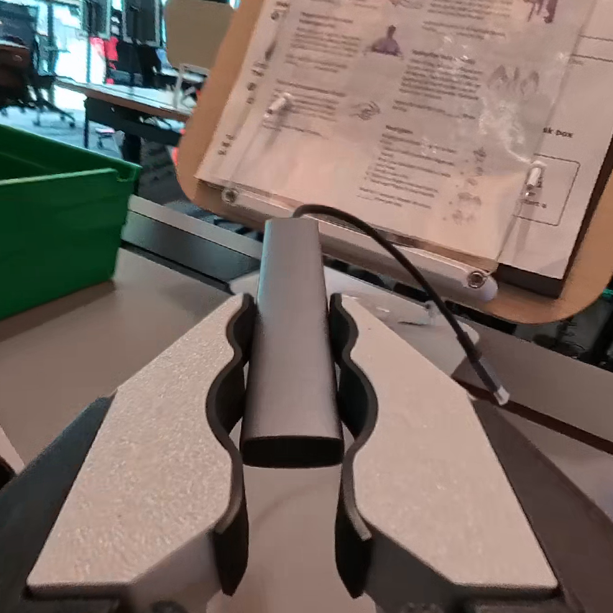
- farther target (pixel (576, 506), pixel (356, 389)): Pixel (356, 389).
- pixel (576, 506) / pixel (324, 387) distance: 5 centimeters.
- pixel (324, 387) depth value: 11 centimeters.
